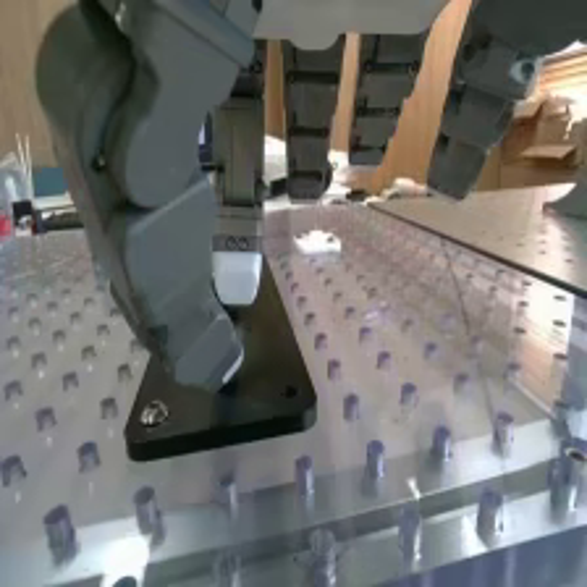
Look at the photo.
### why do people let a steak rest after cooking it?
resting helps the meat hold on to its juices when you slice it.

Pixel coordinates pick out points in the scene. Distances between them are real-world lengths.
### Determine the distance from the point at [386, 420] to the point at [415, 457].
1.8 cm.

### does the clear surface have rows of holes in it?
yes, lots of them

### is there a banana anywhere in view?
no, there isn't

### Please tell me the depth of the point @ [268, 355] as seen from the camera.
16.4 cm.

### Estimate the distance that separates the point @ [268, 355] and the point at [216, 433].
4.4 cm.

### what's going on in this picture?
a grey robot hand is reaching down over a black plate on a clear board full of holes, with some cardboard boxes in the background.

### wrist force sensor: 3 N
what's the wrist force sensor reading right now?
the wrist force sensor reads 3 N.

